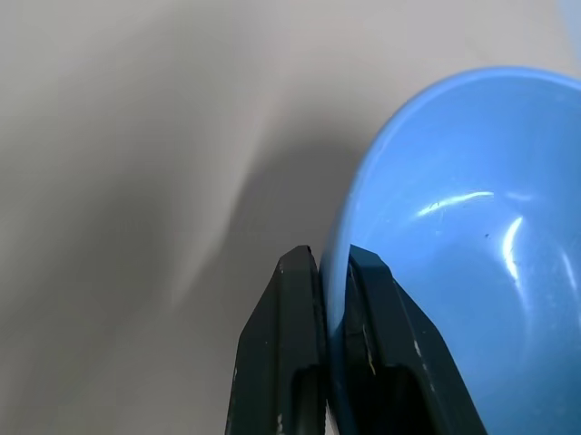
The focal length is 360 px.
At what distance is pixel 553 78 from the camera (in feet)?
0.328

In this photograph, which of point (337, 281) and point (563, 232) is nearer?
point (337, 281)

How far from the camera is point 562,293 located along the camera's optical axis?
0.454 ft

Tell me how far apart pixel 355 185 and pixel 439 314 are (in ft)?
0.256

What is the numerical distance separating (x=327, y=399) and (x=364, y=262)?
0.088 ft

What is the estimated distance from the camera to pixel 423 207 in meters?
0.129

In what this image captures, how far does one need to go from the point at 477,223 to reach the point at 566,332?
55 millimetres

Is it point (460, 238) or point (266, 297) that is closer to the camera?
point (266, 297)

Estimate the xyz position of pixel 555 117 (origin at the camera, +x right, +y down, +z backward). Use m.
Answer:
(0.086, -0.032, -0.113)

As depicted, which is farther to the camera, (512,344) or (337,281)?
(512,344)

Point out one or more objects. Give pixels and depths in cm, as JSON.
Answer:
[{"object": "blue bowl", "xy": [455, 236], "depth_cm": 13.3}]

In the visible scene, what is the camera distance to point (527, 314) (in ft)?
0.448

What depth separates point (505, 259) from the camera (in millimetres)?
137

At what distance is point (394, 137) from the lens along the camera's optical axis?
0.307 feet

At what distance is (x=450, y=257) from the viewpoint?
13.3cm

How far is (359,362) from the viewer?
6.4cm

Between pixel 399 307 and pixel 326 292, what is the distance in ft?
0.046

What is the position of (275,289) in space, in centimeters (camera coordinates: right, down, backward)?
(-0.2, 1.4, -7.2)
